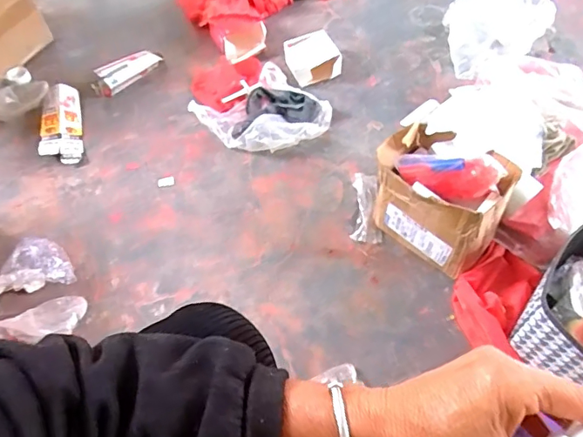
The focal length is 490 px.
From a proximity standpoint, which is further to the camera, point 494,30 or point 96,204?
point 494,30

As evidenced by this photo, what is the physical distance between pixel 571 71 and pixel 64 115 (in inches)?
45.63

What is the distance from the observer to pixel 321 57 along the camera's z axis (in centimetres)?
121.6

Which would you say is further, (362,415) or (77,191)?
(77,191)

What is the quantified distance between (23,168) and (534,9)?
1285mm

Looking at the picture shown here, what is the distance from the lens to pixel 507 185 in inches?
29.74

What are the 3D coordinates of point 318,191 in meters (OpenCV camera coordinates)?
(0.056, -0.057, 1.014)

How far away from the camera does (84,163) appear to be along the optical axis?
1039 mm

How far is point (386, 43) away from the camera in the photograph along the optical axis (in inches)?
52.24

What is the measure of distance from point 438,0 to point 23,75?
117.1cm

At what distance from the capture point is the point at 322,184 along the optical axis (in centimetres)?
102.7

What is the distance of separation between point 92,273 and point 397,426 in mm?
751

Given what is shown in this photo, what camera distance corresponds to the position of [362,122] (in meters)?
1.127

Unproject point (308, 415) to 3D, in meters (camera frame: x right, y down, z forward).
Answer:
(0.009, 0.110, 0.273)

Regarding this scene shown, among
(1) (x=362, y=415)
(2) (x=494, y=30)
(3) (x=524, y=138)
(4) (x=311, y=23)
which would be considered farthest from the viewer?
(4) (x=311, y=23)

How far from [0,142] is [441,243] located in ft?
3.119

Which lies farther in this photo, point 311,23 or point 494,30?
point 311,23

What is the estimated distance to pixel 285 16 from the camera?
145.9 centimetres

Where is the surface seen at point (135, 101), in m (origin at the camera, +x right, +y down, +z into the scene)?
(-0.375, -0.282, 1.180)

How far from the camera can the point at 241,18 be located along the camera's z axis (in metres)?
1.343

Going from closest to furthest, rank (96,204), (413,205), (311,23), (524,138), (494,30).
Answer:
(413,205)
(524,138)
(96,204)
(494,30)
(311,23)

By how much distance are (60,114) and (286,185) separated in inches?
21.43

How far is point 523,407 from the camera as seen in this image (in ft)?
0.793
